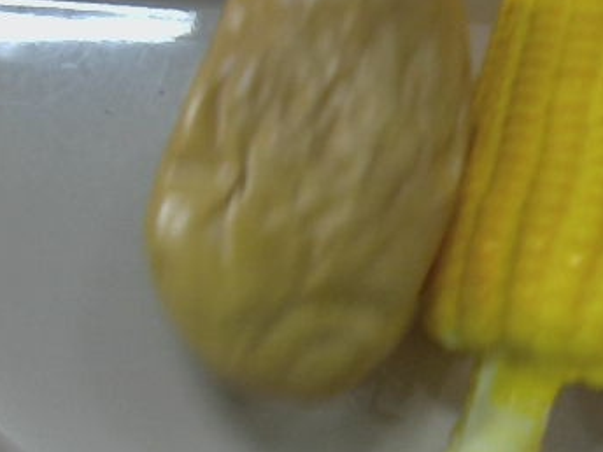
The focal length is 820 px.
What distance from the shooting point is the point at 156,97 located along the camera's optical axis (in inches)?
7.63

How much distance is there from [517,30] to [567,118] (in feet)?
0.071

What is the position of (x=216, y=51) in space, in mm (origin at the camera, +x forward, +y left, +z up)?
(148, 15, 31)

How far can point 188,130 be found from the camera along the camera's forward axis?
0.147m

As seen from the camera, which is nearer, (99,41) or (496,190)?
(496,190)

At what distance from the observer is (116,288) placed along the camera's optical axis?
188 millimetres

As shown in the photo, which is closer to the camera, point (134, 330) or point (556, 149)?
point (556, 149)

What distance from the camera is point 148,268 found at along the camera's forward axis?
189 mm

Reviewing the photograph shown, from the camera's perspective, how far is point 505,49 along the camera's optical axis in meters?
0.166

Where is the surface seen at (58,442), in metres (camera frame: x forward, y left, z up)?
(0.183, 0.055, -0.049)

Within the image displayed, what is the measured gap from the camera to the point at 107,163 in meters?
0.193

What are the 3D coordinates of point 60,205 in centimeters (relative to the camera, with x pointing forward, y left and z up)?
(19.3, 5.6, 0.5)

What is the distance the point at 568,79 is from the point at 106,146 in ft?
0.341

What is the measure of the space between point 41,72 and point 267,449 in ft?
0.338

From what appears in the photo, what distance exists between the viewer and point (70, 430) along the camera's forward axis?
18.4cm

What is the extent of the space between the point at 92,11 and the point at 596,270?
0.424ft

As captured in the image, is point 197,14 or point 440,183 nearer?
point 440,183

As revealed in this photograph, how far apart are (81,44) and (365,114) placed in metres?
0.087

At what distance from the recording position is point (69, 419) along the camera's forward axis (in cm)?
18.5

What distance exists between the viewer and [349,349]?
0.150 meters

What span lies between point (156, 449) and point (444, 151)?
0.093 metres
